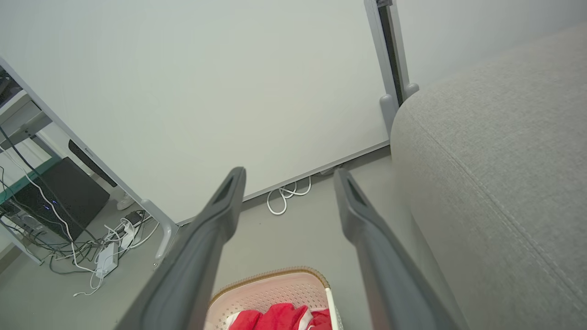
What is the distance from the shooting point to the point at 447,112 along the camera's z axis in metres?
0.33

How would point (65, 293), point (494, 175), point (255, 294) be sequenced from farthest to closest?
point (65, 293), point (255, 294), point (494, 175)

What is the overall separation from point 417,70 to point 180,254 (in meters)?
0.78

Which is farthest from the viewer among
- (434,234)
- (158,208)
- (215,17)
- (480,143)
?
(158,208)

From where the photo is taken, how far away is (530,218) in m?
0.18

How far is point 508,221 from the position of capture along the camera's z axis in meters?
0.20

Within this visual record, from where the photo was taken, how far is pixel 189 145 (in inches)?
29.56

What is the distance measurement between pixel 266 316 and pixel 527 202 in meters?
0.51

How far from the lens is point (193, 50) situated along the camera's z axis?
0.60m

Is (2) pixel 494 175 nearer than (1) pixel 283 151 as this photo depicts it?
Yes

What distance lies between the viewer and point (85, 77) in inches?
24.24

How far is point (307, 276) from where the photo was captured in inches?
17.73

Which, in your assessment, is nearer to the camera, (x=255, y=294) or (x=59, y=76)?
(x=255, y=294)

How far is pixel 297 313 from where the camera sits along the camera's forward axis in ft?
1.59

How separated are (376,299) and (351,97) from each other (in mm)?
691

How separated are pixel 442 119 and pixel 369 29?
0.39 meters

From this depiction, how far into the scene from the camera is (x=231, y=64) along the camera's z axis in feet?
2.04

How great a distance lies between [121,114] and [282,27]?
556 millimetres

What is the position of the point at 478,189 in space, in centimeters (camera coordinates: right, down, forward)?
(19.9, 2.9, 23.2)

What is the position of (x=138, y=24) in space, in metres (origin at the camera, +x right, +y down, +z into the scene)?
(-0.392, -0.355, 0.554)

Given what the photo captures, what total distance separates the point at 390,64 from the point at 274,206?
0.63m

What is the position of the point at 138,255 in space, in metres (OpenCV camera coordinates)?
(-0.726, 0.438, 1.035)

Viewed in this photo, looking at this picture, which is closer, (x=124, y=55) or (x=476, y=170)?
(x=476, y=170)
